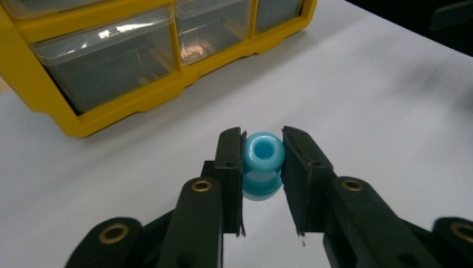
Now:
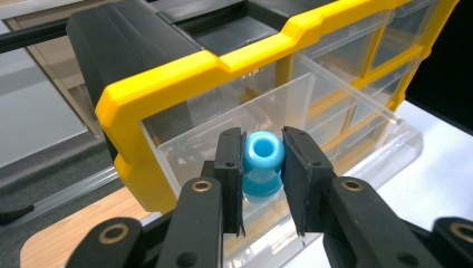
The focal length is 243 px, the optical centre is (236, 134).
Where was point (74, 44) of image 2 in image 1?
out of view
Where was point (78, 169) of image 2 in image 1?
out of view
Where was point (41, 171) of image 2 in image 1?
out of view
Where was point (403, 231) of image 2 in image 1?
on the gripper
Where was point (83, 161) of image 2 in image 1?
out of view
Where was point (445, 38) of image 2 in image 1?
out of view
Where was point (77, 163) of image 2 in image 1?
out of view
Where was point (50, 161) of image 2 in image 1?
out of view
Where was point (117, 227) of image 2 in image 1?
on the gripper
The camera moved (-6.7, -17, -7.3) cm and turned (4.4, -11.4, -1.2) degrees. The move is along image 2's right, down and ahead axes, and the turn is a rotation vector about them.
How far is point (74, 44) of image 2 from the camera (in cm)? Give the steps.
Same point in image 1: out of view, so can't triangulate
Depth ≈ 18.8 cm
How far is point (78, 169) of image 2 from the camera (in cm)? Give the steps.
Same point in image 1: out of view, so can't triangulate
Depth ≈ 129.9 cm
